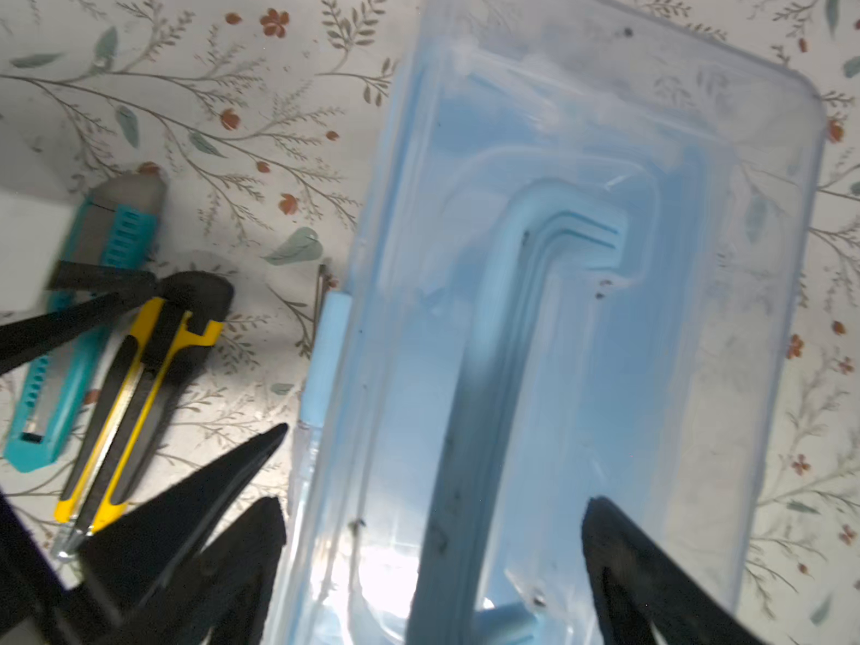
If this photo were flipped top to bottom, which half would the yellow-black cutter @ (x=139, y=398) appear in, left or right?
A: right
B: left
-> B: left
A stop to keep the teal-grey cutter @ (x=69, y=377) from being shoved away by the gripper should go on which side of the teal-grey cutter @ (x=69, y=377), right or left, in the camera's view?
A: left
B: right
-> A: left
